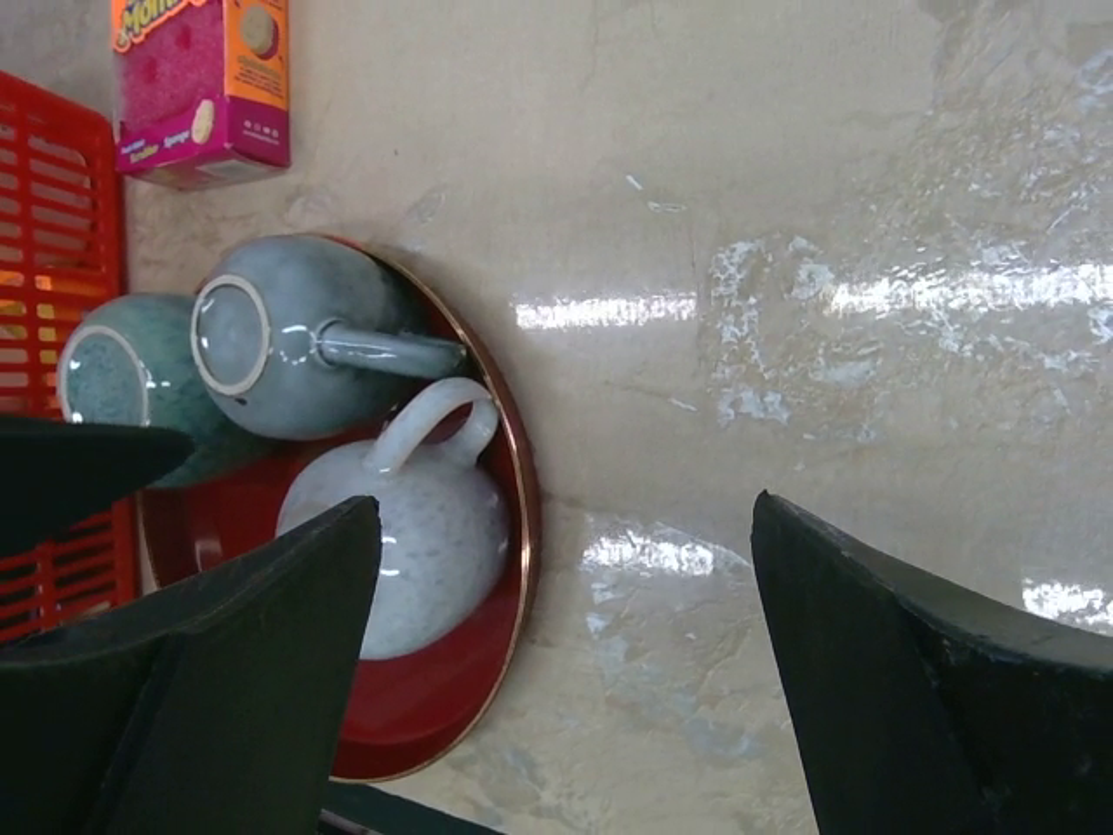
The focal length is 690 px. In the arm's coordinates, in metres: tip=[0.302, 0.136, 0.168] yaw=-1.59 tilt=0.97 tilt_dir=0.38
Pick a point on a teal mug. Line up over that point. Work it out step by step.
Teal mug: pixel (126, 366)
Going straight down, the gripper lands at: (752, 468)
Offset right in the image: about -0.281 m
Offset up in the image: about 0.047 m
Image right, in the arm's axes = (cos(yaw), sin(yaw)) = (cos(-1.59), sin(-1.59)) = (-0.019, -1.000)
Image up, in the arm's axes = (-sin(yaw), cos(yaw)) = (1.000, -0.019)
Move = offset right * image right + offset up * image up = -0.281 * (-0.019, -1.000) + 0.047 * (1.000, -0.019) = (0.052, 0.280) m
Goal = tip + move = (0.302, 0.136) + (0.052, 0.280) = (0.354, 0.416) m
Length of the move = sqrt(0.052^2 + 0.280^2) = 0.285 m
Lined up before the move (within 0.02 m)? 0.285 >= 0.02, so no
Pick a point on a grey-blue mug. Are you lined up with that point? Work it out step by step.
Grey-blue mug: pixel (310, 347)
Going straight down, the gripper lands at: (752, 468)
Offset right in the image: about -0.160 m
Offset up in the image: about 0.050 m
Image right, in the arm's axes = (cos(yaw), sin(yaw)) = (cos(-1.59), sin(-1.59)) = (-0.019, -1.000)
Image up, in the arm's axes = (-sin(yaw), cos(yaw)) = (1.000, -0.019)
Move = offset right * image right + offset up * image up = -0.160 * (-0.019, -1.000) + 0.050 * (1.000, -0.019) = (0.053, 0.159) m
Goal = tip + move = (0.302, 0.136) + (0.053, 0.159) = (0.355, 0.295) m
Length of the move = sqrt(0.053^2 + 0.159^2) = 0.168 m
Lined up (within 0.02 m)? 0.168 >= 0.02, so no
